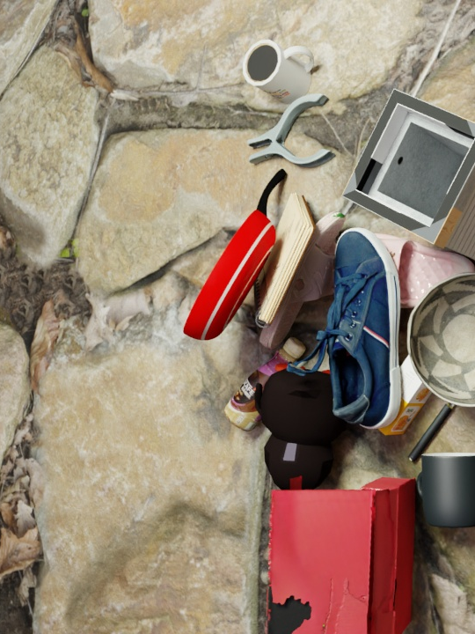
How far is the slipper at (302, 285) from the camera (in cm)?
123.7
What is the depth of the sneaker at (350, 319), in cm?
113.2
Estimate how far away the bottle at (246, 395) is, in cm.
128.7
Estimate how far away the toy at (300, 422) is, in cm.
119.7
